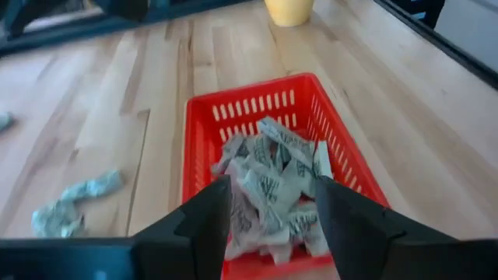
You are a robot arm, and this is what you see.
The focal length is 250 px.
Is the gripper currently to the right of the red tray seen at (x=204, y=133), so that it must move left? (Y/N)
Y.

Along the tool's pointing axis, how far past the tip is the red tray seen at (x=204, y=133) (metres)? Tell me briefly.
About 0.118 meters, forward only.

